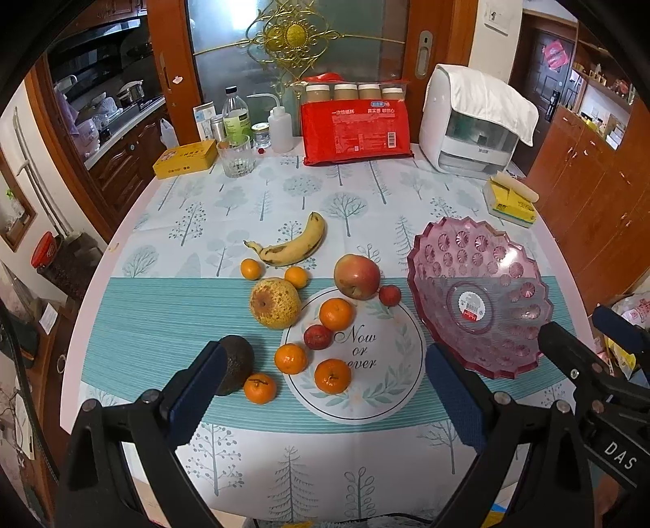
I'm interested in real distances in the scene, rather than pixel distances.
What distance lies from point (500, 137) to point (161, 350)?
2.884ft

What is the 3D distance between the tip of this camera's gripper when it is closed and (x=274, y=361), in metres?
0.191

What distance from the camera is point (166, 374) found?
0.982ft

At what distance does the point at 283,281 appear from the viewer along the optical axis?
0.332 meters

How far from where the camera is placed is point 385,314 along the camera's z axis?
0.360 meters

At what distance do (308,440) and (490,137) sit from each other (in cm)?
74.9

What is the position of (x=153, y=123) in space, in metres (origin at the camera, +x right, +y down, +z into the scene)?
(-1.239, -1.107, 1.255)

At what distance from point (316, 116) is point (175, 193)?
39.6cm

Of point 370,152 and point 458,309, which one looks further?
point 370,152

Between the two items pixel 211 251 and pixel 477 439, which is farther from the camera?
pixel 211 251

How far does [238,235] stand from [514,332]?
1.693 ft

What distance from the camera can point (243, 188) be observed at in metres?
0.530

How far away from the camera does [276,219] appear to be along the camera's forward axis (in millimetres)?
469

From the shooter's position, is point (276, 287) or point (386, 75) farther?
point (386, 75)

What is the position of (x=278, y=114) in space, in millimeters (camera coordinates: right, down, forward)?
(-116, -412, 538)

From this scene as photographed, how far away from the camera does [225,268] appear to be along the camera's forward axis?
40.5 cm

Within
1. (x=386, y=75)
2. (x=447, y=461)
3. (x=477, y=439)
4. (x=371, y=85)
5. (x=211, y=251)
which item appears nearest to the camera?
(x=477, y=439)

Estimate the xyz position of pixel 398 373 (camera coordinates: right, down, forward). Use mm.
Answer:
(102, 134, 310)

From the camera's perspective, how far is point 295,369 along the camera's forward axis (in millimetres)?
290

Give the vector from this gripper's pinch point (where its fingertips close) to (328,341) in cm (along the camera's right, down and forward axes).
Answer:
(0.7, 5.2, 18.8)

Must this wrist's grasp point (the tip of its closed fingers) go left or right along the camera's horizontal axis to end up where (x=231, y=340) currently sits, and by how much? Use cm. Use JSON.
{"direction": "left", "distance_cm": 11.3}

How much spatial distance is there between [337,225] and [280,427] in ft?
1.159

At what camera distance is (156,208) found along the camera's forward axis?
0.504 meters

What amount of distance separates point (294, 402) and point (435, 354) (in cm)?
24.4

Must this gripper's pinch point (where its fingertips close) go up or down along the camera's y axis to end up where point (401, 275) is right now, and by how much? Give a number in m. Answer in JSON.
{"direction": "up", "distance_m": 0.034}

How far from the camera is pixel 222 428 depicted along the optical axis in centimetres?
26.5

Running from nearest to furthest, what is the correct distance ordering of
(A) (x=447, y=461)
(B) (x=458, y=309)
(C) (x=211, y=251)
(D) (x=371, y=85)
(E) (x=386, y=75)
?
(A) (x=447, y=461) → (B) (x=458, y=309) → (C) (x=211, y=251) → (D) (x=371, y=85) → (E) (x=386, y=75)
